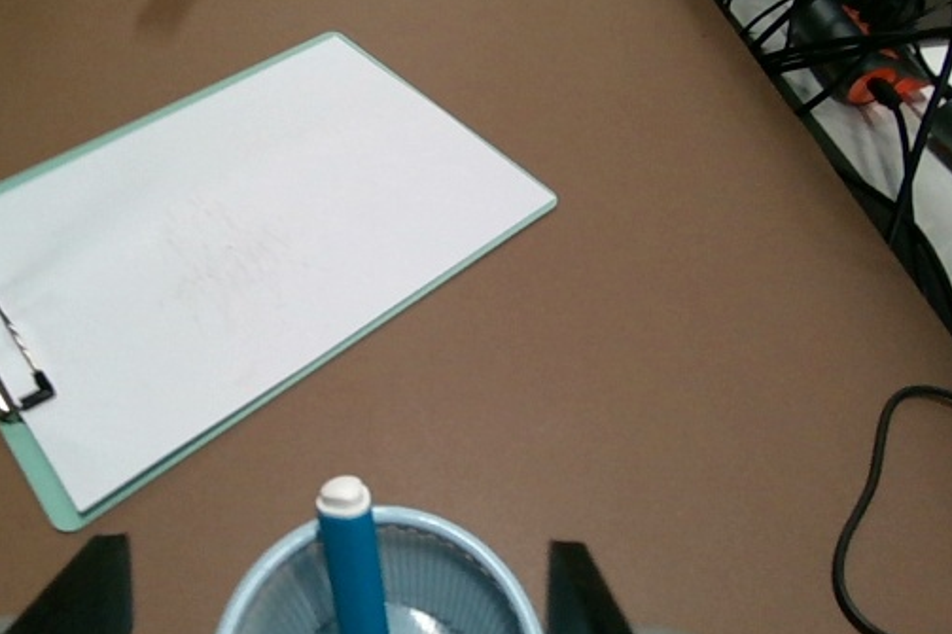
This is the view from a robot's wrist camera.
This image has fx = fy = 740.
### Gripper vs the clipboard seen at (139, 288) in the camera picture: move up or move down to point straight at it?
Camera frame says up.

### Does the end effector need a leftward or rightward shift to align with the clipboard?
Left!

### if the hand moves 500 millimeters straight ahead, does it still fall short of the clipboard
nope

### Along the gripper's axis, how far is the blue marker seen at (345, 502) ahead of the jaws?
About 33 millimeters, forward only.

### What lateral offset separates the blue marker from the gripper's fingertips?
For the blue marker: 2 millimeters to the left.

